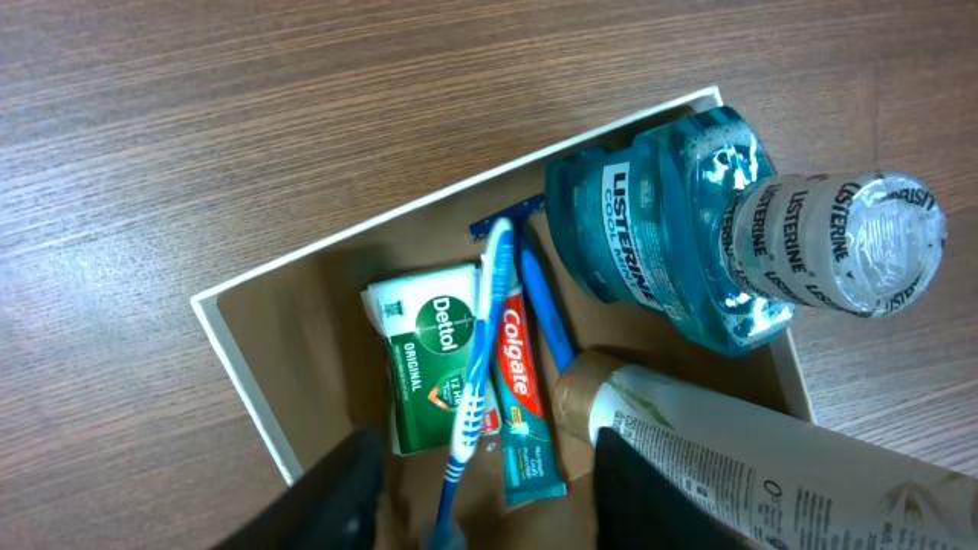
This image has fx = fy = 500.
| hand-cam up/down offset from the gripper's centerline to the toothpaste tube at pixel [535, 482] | 15.3 cm down |
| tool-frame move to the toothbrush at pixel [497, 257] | 0.4 cm to the right, 2.8 cm down, 15.4 cm forward |
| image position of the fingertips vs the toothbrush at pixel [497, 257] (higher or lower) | lower |
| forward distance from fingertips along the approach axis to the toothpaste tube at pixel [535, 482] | 12.7 cm |
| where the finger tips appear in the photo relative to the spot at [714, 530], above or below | above |
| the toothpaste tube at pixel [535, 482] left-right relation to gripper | right |
